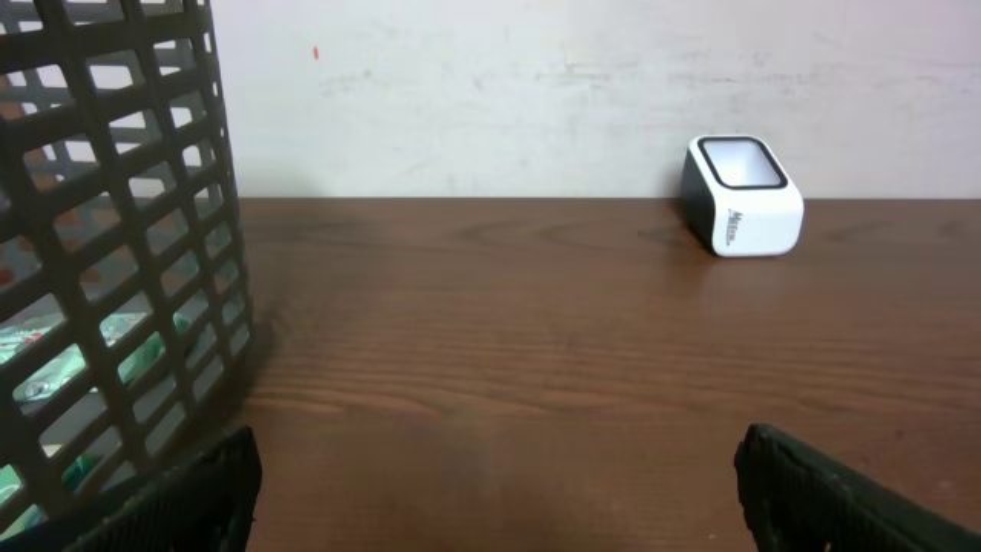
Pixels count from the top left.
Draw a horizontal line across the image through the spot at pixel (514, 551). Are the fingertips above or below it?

above

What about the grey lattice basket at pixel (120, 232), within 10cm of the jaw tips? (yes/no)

no

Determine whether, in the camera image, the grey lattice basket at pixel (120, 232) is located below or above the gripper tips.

above

